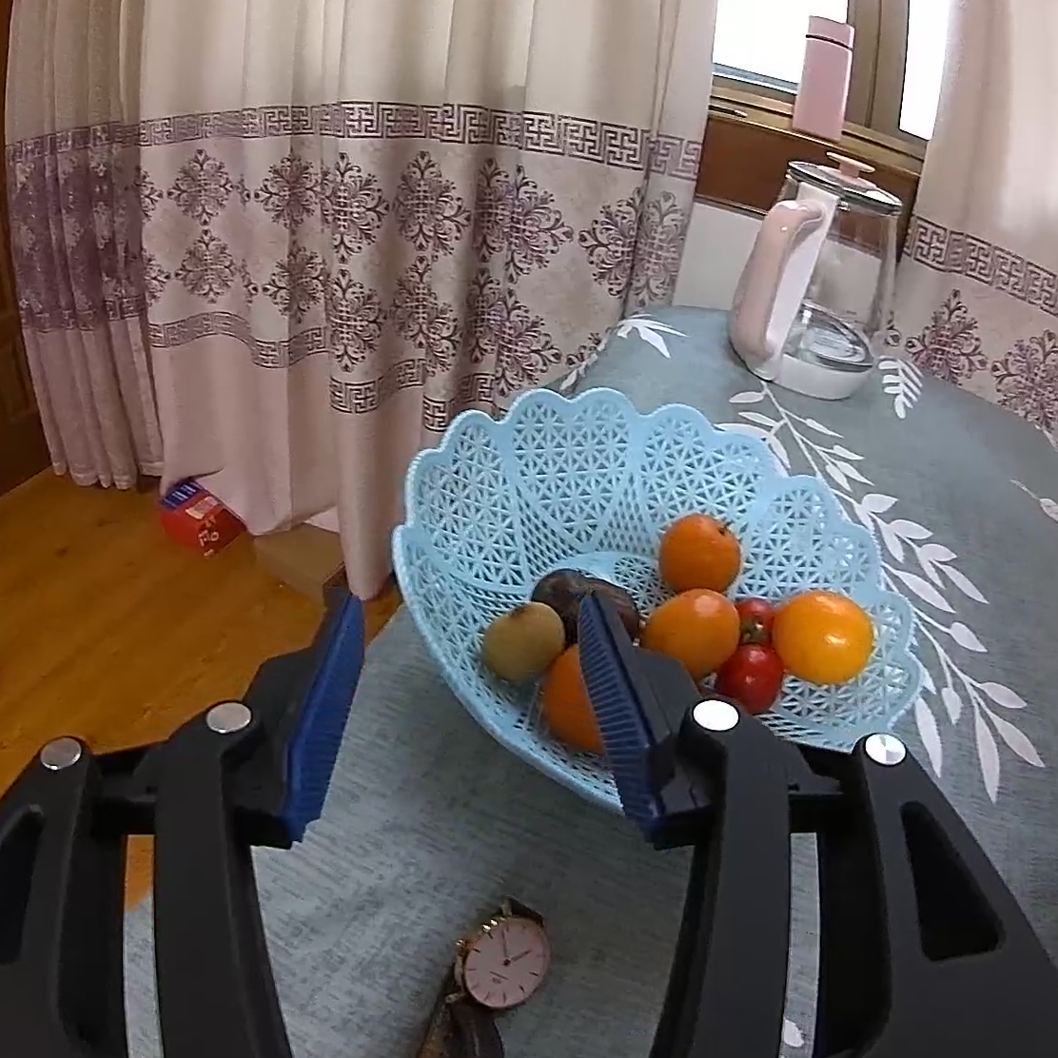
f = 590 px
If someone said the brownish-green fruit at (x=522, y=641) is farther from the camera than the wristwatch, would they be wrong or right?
right
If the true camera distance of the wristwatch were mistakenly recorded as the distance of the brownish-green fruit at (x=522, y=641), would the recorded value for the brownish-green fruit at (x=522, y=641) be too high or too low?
too low
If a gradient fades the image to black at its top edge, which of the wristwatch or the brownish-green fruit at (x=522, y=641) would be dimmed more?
the brownish-green fruit
